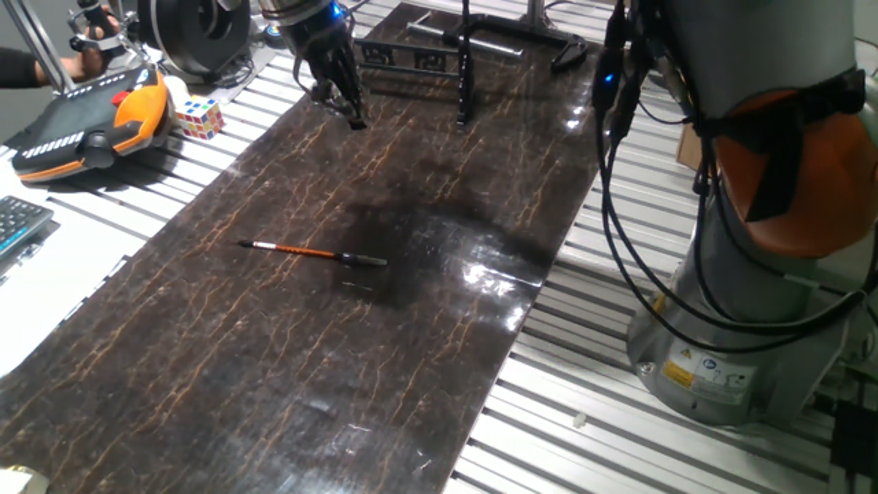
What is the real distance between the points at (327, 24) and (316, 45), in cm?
2.7
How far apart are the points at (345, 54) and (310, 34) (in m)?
0.07
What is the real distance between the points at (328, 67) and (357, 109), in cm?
8.0
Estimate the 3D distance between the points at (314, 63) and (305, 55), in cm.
1.4
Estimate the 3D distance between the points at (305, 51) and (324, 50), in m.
0.02
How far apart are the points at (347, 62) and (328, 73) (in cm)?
4.9
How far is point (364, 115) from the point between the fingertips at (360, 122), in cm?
1.1
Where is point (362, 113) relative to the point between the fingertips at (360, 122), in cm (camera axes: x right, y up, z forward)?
0.4, 1.2, -0.5
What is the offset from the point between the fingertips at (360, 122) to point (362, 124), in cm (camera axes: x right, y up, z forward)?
0.5, -0.4, -1.4
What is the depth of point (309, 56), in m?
0.73
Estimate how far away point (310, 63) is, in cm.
73.3
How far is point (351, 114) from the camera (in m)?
0.81
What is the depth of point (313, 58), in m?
0.73
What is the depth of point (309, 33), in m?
0.70
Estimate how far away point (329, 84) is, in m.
0.76
